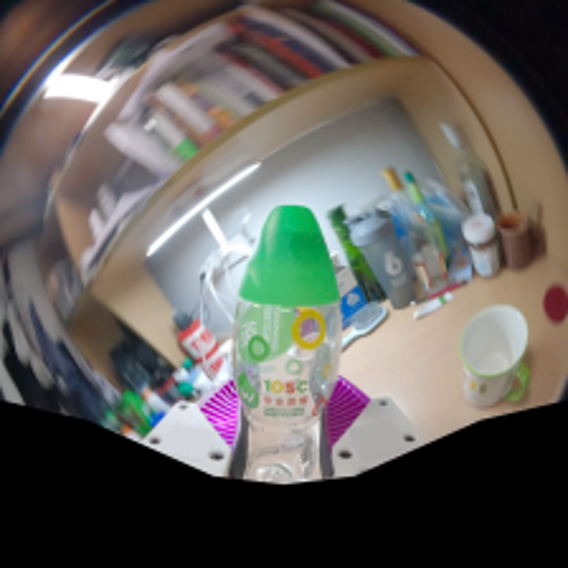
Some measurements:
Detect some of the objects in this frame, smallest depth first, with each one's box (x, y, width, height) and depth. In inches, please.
- book: [145, 109, 53, 53], 11.9 in
- gray shaker bottle: [350, 213, 66, 96], 15.1 in
- white hairbrush: [342, 302, 46, 48], 17.8 in

